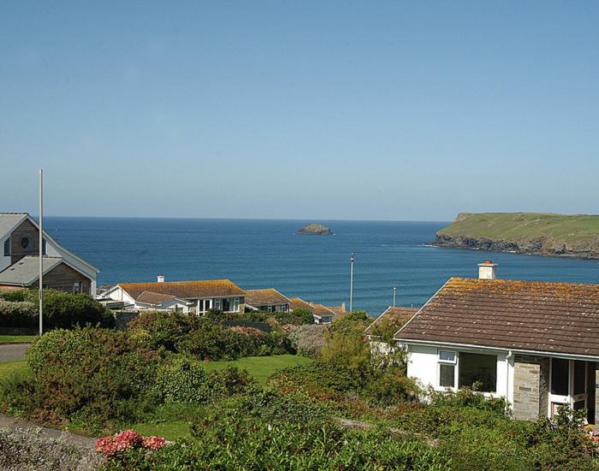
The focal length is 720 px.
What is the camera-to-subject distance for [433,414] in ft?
51.9

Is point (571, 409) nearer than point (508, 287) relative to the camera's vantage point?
Yes

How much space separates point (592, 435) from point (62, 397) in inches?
441

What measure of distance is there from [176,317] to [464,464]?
15595 millimetres

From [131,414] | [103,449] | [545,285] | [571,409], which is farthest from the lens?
[545,285]

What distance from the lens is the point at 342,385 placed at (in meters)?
18.7

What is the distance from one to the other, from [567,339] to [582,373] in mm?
1141

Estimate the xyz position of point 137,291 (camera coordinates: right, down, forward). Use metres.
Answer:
(-13.18, 4.52, 58.75)

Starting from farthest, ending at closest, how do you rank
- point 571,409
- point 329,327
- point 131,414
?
1. point 329,327
2. point 571,409
3. point 131,414

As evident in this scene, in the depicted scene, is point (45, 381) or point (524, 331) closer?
point (45, 381)

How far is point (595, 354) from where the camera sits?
17.8 m

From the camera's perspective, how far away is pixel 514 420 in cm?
1786

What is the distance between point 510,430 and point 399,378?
4.43 meters

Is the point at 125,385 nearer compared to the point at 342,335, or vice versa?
the point at 125,385

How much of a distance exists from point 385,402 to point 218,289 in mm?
43324

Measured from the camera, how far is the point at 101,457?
983 centimetres

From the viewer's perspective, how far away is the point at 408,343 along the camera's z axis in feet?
65.7

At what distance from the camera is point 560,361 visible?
1889cm

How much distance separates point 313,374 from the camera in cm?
1880

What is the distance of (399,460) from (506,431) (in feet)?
21.0

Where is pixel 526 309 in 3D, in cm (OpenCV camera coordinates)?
(643, 208, 2047)

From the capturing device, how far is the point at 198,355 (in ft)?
79.0

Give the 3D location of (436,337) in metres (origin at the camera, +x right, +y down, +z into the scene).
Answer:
(3.77, 2.80, 19.84)
